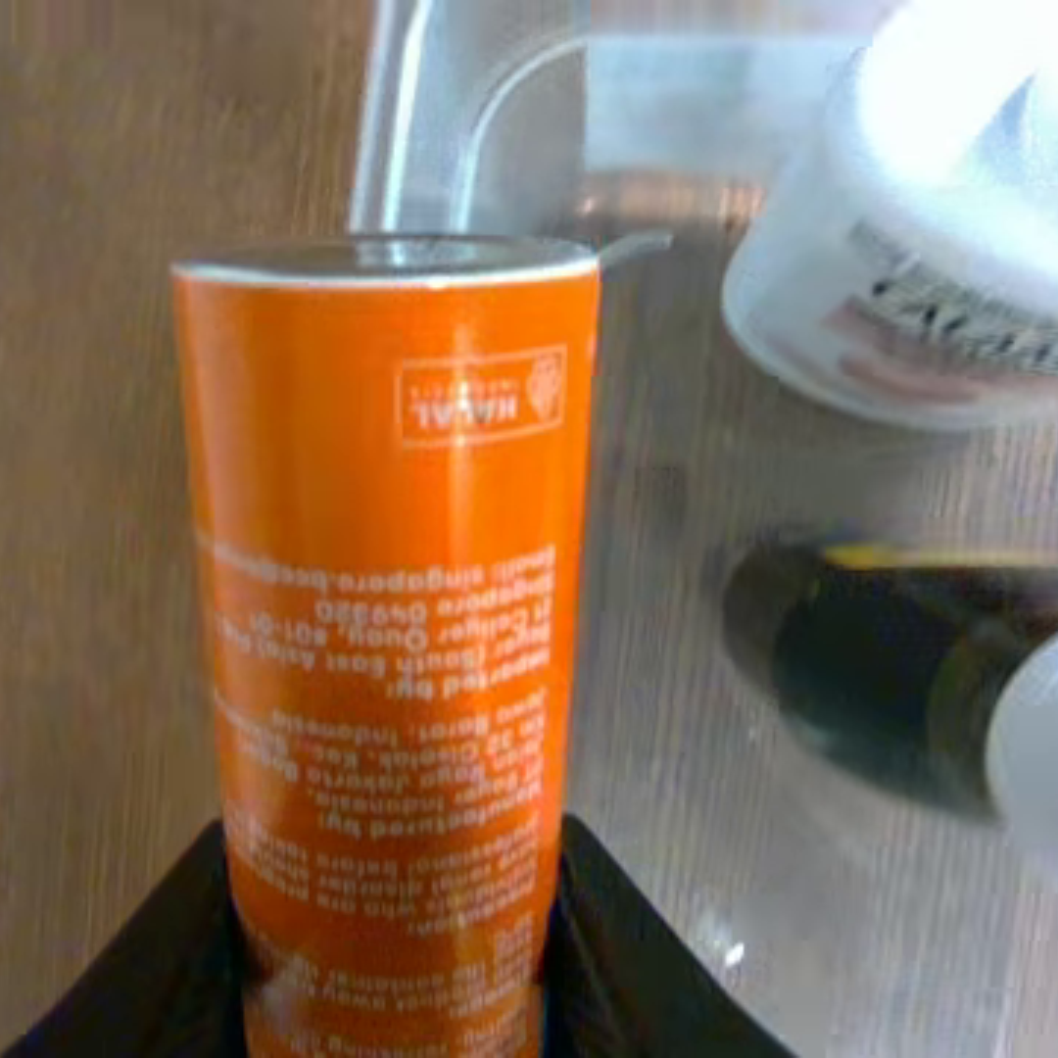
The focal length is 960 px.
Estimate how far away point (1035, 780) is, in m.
0.094
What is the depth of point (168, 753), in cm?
22.4
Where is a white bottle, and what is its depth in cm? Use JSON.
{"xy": [1044, 233], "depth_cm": 9.2}
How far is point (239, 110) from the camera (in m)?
0.211
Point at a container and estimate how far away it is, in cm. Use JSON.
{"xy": [386, 354], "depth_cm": 5.8}
